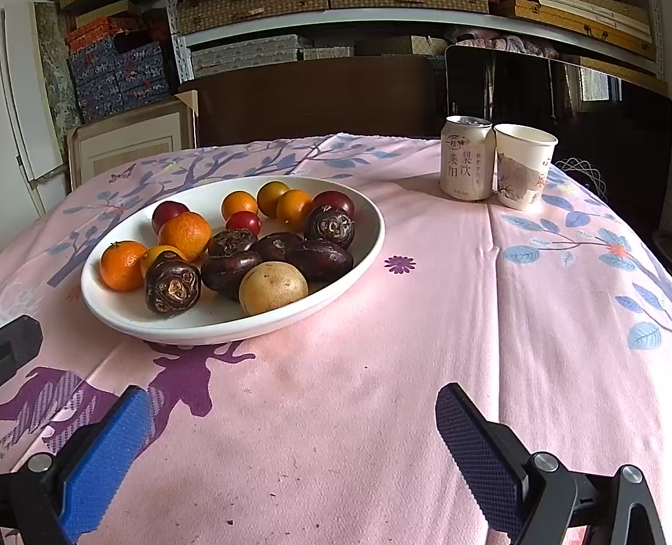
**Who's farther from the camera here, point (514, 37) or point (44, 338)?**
Point (514, 37)

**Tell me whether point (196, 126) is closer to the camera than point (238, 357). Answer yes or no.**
No

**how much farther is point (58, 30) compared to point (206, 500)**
80.5 cm

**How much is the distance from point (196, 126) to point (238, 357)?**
114.3 cm

